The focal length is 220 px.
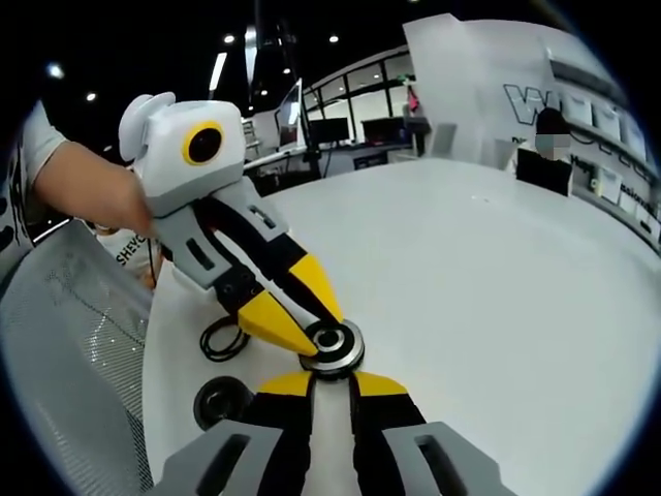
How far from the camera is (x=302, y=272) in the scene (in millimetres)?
137

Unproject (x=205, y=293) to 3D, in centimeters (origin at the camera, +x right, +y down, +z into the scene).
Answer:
(-7.1, 1.7, 10.6)

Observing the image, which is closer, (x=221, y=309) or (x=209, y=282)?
(x=209, y=282)

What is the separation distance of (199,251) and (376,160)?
211.3 cm

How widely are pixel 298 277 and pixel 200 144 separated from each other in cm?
10.0

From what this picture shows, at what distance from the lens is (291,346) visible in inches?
4.52

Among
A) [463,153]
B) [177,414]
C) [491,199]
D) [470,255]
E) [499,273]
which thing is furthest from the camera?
[463,153]

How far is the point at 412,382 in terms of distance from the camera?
0.114 m

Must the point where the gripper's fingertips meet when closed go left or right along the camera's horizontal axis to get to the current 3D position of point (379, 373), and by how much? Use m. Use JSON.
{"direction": "right", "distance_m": 0.026}

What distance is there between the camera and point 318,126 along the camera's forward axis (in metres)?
2.123

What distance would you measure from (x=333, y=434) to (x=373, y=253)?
0.187 meters

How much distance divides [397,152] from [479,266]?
6.725ft

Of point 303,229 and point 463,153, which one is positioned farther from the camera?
point 463,153

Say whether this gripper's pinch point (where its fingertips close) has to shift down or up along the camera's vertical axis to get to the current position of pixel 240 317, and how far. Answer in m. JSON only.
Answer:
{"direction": "up", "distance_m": 0.033}

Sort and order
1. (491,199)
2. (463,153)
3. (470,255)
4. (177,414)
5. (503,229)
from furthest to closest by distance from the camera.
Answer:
(463,153), (491,199), (503,229), (470,255), (177,414)

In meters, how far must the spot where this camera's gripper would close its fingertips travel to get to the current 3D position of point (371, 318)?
0.051

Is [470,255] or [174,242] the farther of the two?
[470,255]

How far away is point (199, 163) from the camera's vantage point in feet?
0.320

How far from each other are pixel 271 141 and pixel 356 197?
13.811 ft

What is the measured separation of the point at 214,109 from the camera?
8.7cm

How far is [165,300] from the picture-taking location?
0.220 metres

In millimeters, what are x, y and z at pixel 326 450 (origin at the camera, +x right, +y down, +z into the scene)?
(-3, 100, 87)

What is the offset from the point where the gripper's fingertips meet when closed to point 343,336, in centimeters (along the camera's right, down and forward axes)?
(0.3, -1.8, 0.4)

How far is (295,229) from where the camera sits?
329 mm

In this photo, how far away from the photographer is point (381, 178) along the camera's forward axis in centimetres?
56.0

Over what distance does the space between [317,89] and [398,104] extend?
1867mm

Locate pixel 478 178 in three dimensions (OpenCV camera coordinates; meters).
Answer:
(0.442, -0.260, 0.520)
